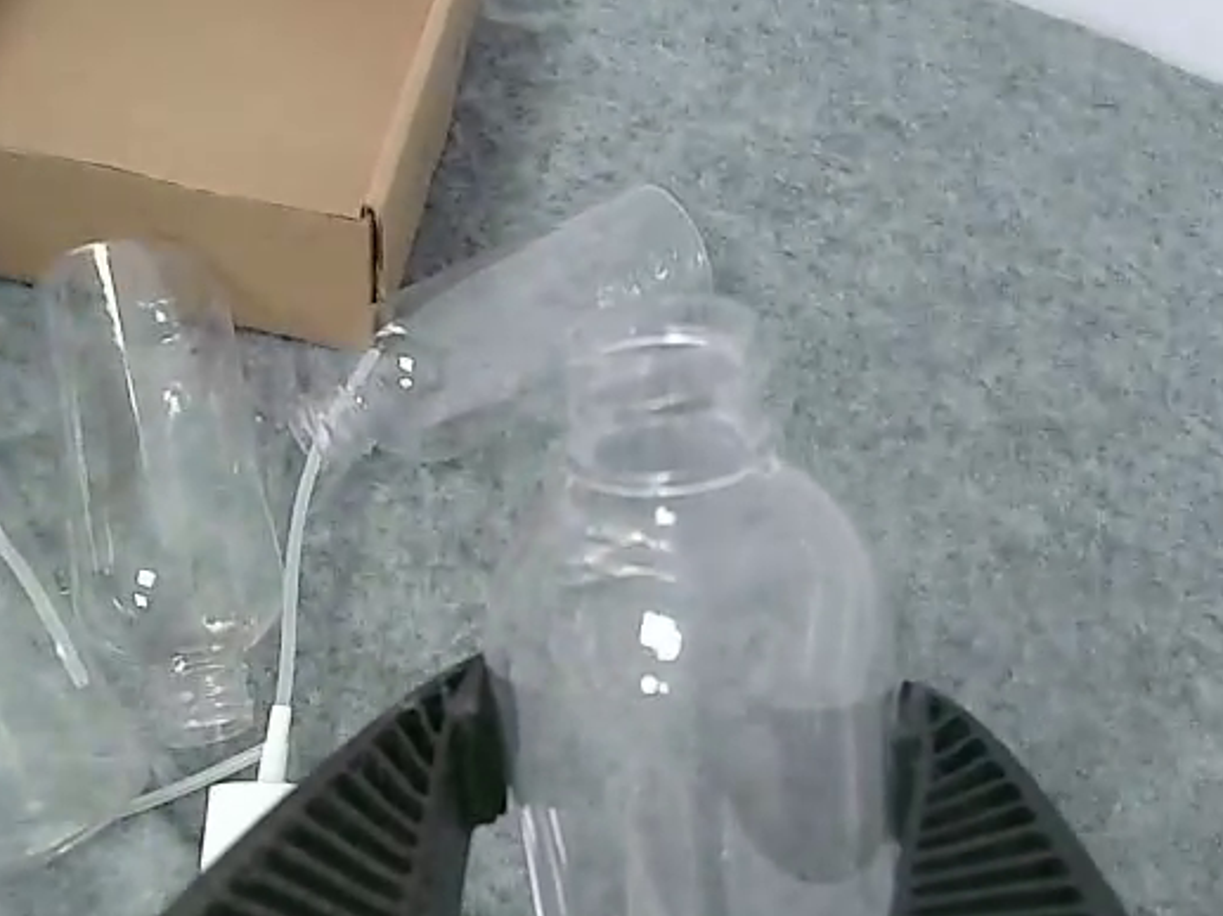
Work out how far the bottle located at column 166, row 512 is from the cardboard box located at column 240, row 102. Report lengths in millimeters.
137 mm
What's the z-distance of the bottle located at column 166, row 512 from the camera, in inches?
9.8 in
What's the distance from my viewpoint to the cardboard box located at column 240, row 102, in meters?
0.315 m
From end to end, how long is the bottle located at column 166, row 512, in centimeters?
11.4 cm
